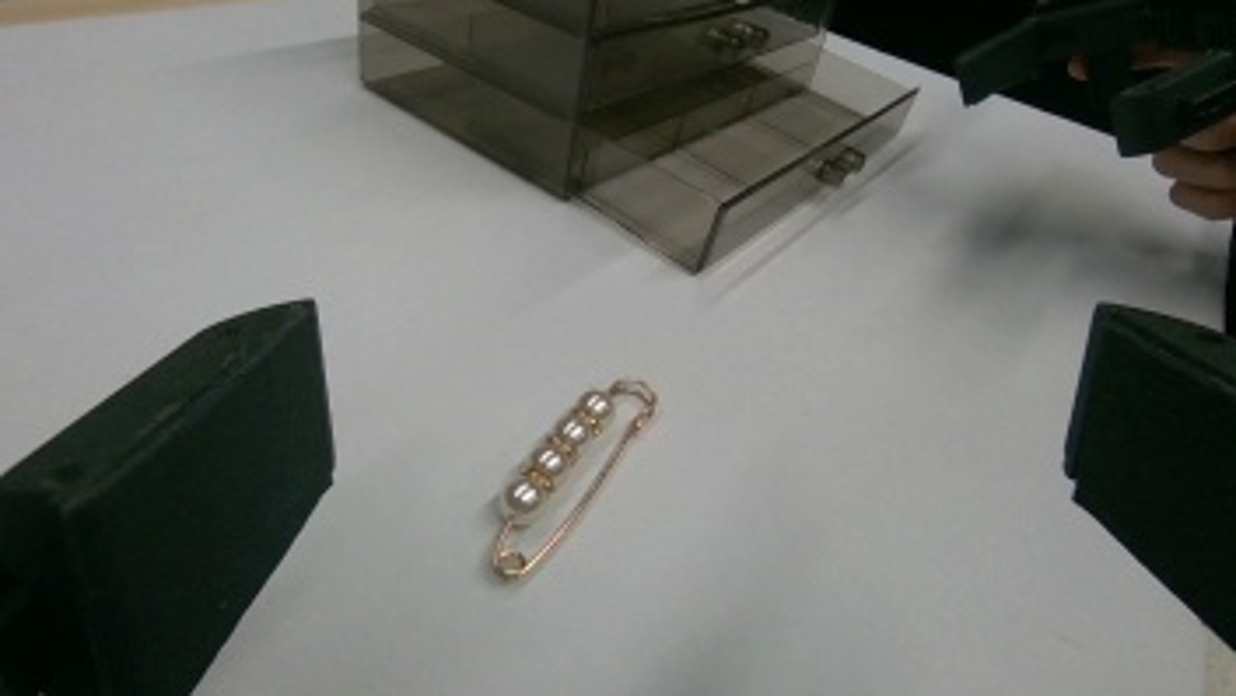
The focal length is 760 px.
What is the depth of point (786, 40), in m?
0.416
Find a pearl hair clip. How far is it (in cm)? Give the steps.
Location: (544, 473)
Endpoints: (533, 451), (592, 496)
Size in the image = sqrt((592 - 533)^2 + (496 - 451)^2) = 74 px
Actual size: about 2.0 cm
Distance from the camera = focal length * actual size / size in the image = 760 * 2.0 / 74 = 20.5 cm
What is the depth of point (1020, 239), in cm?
37.7
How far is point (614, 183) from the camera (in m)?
0.309
